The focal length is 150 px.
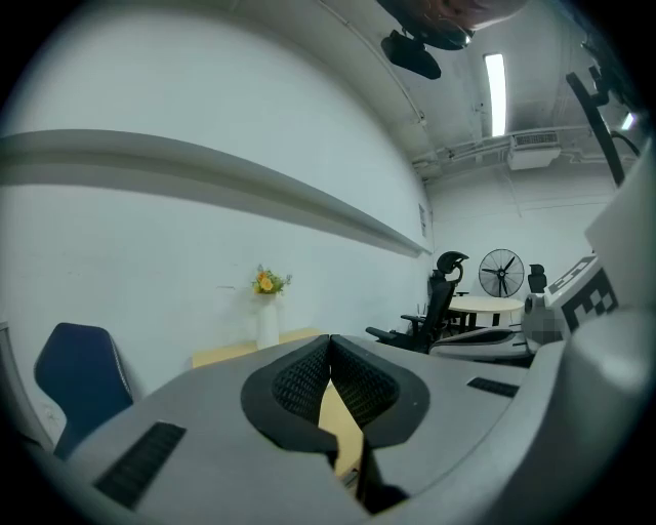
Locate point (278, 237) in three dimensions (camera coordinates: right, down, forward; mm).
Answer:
(-276, -128, 828)

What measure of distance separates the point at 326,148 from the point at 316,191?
1.173ft

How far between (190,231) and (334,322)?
1.000 meters

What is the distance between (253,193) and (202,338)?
0.748 meters

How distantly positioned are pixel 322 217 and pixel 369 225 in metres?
0.530

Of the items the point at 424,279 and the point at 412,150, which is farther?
the point at 424,279

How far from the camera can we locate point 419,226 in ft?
7.334

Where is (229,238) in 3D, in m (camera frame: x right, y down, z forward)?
(-0.465, -0.104, 0.651)

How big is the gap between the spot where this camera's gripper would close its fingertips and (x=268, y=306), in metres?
0.577

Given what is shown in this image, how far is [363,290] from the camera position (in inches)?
51.58

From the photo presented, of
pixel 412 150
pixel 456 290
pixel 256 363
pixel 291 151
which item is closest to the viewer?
pixel 256 363

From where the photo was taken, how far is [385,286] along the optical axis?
1.598 meters

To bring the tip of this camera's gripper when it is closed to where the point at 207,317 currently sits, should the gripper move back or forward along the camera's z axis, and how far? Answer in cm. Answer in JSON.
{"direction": "forward", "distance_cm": 43.9}

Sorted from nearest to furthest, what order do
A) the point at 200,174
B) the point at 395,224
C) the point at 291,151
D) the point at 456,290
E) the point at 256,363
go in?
the point at 256,363, the point at 200,174, the point at 291,151, the point at 395,224, the point at 456,290

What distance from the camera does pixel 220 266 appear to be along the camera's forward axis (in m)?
0.616

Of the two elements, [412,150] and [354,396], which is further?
[412,150]

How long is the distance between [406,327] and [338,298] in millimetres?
1489

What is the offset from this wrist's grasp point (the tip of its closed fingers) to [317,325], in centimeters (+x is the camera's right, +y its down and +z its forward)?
(-7.9, 36.5, 83.7)

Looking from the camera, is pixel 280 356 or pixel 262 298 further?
pixel 262 298

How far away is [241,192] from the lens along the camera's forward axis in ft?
2.284

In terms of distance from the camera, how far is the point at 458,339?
12.0cm

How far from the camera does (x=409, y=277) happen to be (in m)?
2.130

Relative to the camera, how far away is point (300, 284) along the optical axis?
2.949 feet

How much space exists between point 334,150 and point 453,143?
2.733 m

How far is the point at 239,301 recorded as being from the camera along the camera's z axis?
0.655 meters

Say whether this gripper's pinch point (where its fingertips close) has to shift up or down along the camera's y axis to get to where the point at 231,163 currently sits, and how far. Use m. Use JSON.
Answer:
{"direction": "up", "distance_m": 0.479}

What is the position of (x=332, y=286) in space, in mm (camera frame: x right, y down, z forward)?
(30, 183, 1070)
